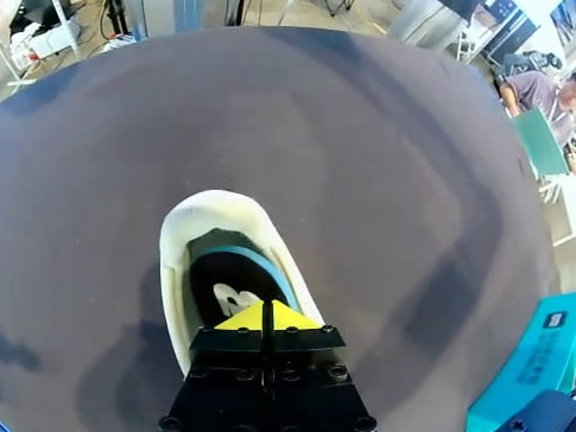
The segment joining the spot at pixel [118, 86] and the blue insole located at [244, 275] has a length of 267 mm.
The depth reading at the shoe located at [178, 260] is 106 mm.
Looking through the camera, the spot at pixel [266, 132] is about 241 mm away.
